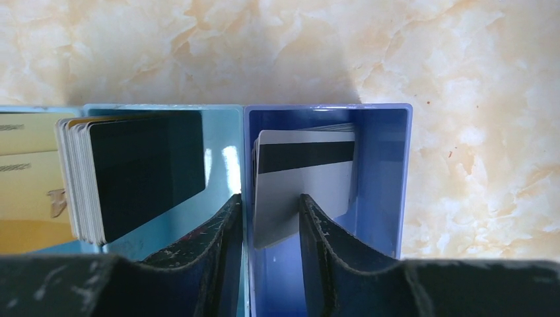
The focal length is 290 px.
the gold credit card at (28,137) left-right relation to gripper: left
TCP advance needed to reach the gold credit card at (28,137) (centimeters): 2.2
